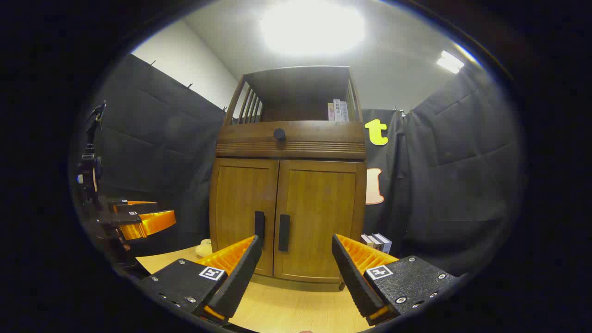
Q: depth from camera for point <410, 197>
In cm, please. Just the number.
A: 79.9
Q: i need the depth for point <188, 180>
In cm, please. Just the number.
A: 100.1
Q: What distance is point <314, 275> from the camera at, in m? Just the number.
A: 0.391
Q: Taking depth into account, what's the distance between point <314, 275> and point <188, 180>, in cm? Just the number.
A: 118.7
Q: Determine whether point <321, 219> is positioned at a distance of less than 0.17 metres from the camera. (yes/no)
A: No.
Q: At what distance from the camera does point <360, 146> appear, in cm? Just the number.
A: 46.1
